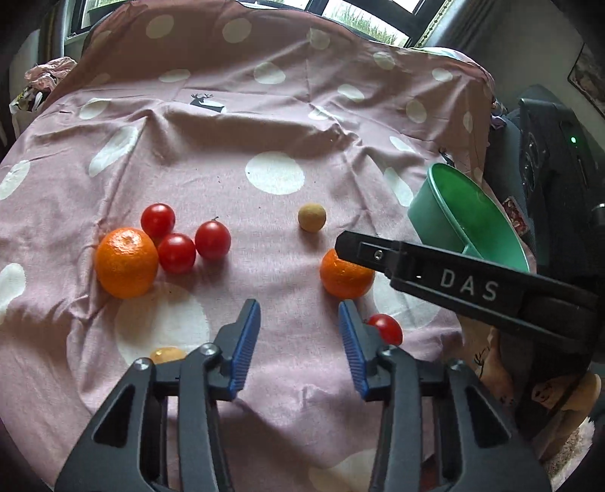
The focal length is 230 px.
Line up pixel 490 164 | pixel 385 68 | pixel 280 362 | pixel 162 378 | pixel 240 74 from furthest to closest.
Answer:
pixel 490 164, pixel 385 68, pixel 240 74, pixel 280 362, pixel 162 378

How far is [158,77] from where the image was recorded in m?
0.30

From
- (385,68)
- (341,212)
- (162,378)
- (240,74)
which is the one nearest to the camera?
(162,378)

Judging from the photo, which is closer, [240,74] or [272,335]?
[272,335]

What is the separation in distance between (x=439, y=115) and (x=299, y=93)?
41.5cm

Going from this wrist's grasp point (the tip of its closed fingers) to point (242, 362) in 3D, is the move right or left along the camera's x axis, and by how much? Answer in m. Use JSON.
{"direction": "left", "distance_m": 0.023}

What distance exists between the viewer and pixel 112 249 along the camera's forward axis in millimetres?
103

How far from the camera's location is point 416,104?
1.631 feet

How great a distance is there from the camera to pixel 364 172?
26.3 centimetres

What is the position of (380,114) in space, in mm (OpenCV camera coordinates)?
(188, -328, 481)

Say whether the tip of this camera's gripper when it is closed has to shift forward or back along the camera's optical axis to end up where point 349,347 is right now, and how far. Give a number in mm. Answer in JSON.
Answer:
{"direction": "back", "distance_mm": 37}

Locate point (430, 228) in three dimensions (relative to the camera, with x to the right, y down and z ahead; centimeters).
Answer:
(12.7, -1.9, 20.7)

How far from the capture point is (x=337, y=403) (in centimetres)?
10.6

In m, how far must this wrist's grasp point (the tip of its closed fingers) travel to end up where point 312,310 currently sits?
0.04

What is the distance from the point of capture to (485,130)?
0.52 metres

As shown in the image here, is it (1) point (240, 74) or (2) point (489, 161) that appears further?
(2) point (489, 161)

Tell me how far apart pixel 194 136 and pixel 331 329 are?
0.24m

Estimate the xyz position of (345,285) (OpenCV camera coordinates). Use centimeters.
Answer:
(2.9, 2.7, 16.1)

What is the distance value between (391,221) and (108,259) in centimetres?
24.5

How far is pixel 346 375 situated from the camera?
124 mm

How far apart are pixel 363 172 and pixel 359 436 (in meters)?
0.26

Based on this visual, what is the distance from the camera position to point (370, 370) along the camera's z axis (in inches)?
2.87

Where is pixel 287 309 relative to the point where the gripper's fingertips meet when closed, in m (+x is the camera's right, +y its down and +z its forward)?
(-0.012, 0.010, 0.035)

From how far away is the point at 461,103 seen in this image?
0.47 m

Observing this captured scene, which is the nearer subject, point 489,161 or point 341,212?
point 341,212

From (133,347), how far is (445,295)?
0.17 meters

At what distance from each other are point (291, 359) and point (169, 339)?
8.4cm
